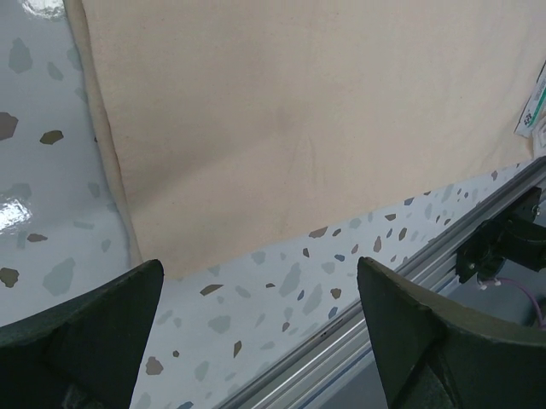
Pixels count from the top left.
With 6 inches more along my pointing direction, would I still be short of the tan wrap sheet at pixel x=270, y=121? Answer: Nope
